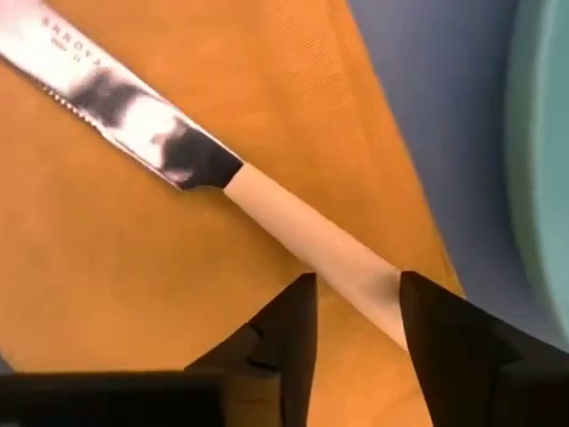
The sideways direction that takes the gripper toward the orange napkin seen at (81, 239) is left.
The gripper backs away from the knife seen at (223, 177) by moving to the right.
